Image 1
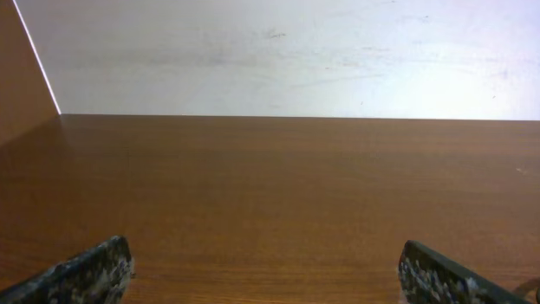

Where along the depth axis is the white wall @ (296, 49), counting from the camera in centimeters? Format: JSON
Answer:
{"estimate_cm": 55.3}
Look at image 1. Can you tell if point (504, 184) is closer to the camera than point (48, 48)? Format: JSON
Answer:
{"estimate": true}
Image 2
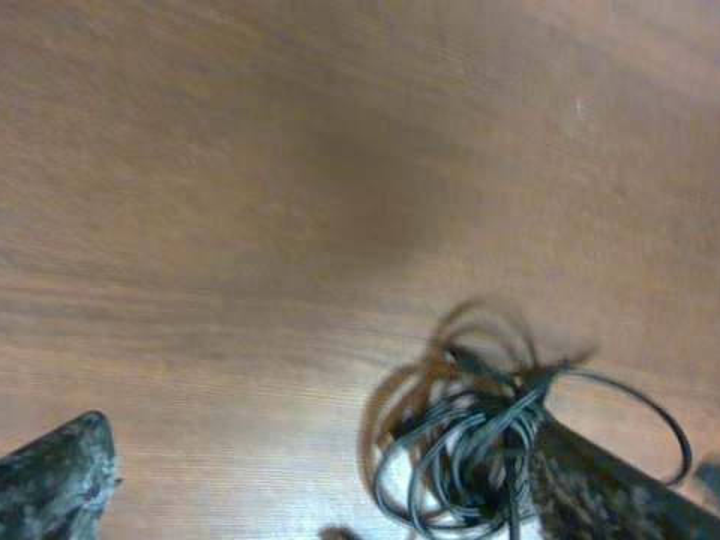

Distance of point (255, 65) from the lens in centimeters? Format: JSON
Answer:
{"estimate_cm": 27.9}
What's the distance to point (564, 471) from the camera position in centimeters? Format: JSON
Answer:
{"estimate_cm": 8.6}
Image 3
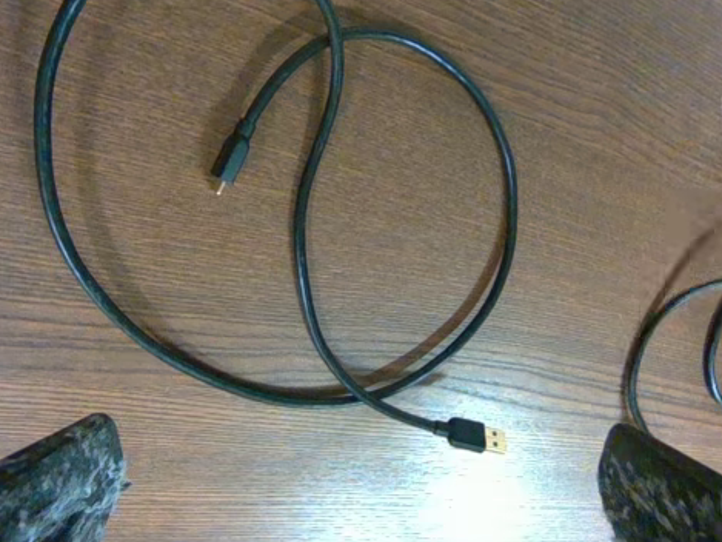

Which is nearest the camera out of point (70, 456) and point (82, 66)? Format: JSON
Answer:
{"estimate": "point (70, 456)"}
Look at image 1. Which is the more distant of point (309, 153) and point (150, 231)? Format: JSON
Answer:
{"estimate": "point (309, 153)"}
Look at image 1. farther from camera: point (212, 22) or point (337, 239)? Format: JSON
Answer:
{"estimate": "point (212, 22)"}
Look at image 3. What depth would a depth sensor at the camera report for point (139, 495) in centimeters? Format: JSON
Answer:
{"estimate_cm": 24.0}
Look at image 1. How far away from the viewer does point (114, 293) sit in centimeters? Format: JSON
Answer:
{"estimate_cm": 8.5}
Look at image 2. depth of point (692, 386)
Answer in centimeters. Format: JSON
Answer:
{"estimate_cm": 47.0}
